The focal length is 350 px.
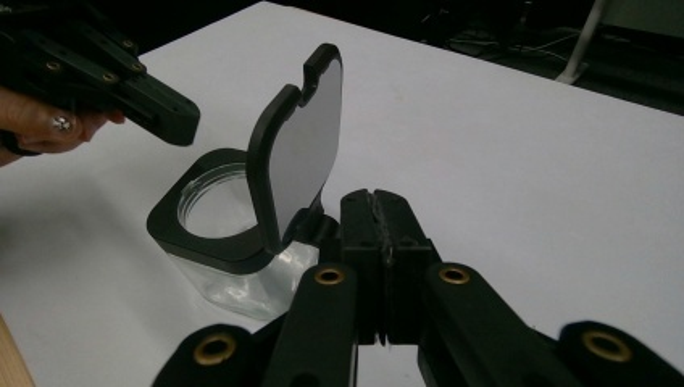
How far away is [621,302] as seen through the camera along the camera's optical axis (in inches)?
8.72

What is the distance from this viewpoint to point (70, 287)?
249 millimetres

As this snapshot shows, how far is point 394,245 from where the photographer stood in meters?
0.08

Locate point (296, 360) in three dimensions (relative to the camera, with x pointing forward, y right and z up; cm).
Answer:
(5.0, -0.7, -2.4)

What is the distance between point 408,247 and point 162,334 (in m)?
0.21

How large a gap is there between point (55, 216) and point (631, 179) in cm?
48.2

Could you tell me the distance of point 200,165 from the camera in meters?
0.21

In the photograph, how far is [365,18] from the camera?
1597 mm

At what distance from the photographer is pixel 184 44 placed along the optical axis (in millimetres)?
503

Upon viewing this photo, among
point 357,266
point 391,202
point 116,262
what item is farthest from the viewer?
point 116,262

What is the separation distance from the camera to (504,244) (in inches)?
10.00

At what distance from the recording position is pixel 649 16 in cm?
131.2

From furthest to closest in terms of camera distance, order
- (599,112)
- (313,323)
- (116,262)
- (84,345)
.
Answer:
(599,112) > (116,262) > (84,345) > (313,323)

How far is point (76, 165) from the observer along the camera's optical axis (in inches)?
13.20

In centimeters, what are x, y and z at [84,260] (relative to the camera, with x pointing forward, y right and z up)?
(26.3, -19.4, -5.1)

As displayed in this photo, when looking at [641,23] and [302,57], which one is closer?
[302,57]

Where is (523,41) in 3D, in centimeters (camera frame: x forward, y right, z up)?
(173.3, 90.6, 75.7)

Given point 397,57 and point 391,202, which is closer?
point 391,202

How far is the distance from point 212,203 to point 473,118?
0.873 feet

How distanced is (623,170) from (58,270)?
45.7 cm

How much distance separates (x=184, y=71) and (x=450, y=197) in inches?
14.53

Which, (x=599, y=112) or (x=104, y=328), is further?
(x=599, y=112)

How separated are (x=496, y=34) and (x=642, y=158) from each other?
1755mm
